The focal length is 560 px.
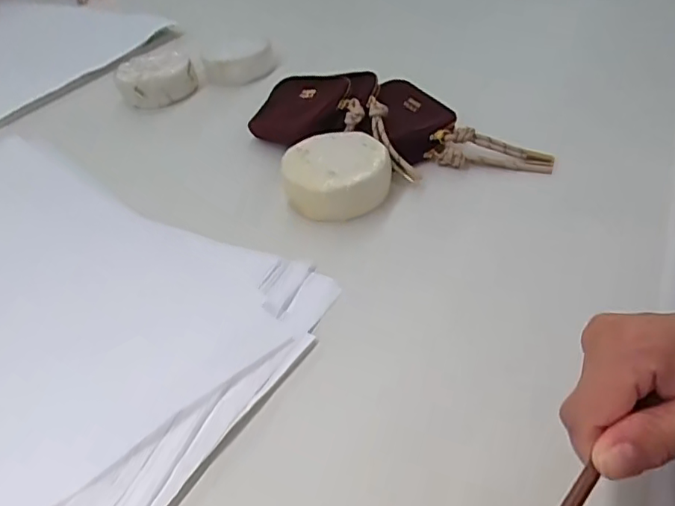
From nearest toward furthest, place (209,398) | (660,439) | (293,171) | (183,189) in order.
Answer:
(660,439) < (209,398) < (293,171) < (183,189)

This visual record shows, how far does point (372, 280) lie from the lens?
0.574 metres

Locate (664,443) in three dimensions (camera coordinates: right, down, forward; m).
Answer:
(0.130, 0.076, 0.225)

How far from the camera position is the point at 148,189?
26.59 inches

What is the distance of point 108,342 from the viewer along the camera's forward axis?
54.9 cm

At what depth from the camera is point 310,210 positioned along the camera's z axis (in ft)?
1.630

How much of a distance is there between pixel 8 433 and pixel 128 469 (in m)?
0.293

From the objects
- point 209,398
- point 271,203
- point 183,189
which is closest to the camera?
point 209,398

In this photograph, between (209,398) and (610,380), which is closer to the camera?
(610,380)

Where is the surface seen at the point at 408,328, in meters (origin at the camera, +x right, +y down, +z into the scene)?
(0.076, 0.080, 0.605)

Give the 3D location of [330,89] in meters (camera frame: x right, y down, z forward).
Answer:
(-0.007, -0.169, 0.581)

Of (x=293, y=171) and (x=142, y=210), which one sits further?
(x=142, y=210)

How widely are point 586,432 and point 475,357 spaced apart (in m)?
0.386

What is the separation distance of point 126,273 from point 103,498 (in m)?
0.273

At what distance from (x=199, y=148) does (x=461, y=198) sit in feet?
1.007

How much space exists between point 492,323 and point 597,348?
371 mm

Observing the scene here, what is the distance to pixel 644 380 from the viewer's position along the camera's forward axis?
0.233 m

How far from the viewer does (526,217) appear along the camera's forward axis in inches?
22.56

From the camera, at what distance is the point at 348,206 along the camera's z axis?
1.603ft

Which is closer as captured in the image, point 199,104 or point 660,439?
point 660,439

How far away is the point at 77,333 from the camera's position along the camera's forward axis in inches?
22.01

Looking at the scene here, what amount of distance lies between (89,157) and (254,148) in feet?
0.760

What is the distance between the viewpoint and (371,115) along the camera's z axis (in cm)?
54.3
